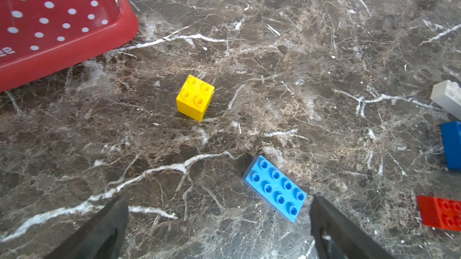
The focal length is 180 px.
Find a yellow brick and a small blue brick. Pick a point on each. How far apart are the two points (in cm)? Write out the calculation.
Yellow brick: pixel (194, 98), depth ~ 19.5 cm
Small blue brick: pixel (263, 178), depth ~ 19.7 cm
Gap across the image ~ 11.0 cm
Depth gap = 19.7 - 19.5 = 0.2 cm
Distance = sqrt(gap across the image**2 + depth gap**2) = sqrt(11.0**2 + 0.2**2) = 11.0 cm
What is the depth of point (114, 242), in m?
0.082
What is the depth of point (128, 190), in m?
0.193
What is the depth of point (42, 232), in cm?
17.1
